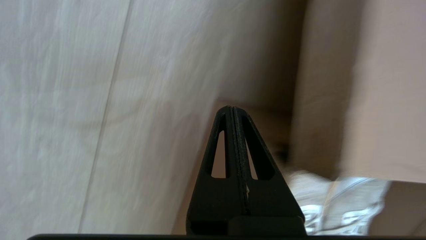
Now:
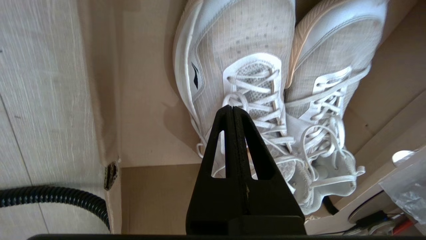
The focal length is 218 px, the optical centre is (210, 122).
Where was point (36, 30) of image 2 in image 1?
[118, 210]
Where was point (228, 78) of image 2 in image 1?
out of view
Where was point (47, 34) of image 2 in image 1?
[124, 211]
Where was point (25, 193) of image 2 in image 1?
out of view
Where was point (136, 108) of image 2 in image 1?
out of view
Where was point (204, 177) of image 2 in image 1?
on the gripper
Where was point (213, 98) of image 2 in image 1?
out of view
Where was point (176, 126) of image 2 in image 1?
out of view
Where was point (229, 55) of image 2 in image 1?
out of view
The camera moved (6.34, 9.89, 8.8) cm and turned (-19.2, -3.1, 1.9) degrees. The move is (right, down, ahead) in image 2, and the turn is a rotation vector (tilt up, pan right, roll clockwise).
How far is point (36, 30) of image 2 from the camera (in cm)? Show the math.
In image 1: (118, 210)
Lens distortion: small
Without the rotation = (118, 210) rotated by (19.2, 3.1, -1.9) degrees = (139, 134)
Parallax in y = 134 − 30 = 104 px
Pixels from centre = 134 − 122 = 12 px
Depth = (focal length × move down − pixels from centre × move ahead) ÷ parallax = (218 × 9.89 − 12 × 8.8) ÷ 104 = (2156.02 − 105.6) ÷ 104 = 2050.42 ÷ 104 = 19.7 cm
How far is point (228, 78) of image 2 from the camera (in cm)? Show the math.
In image 1: out of view, so can't triangulate
Estimated depth ≈ 16.0 cm
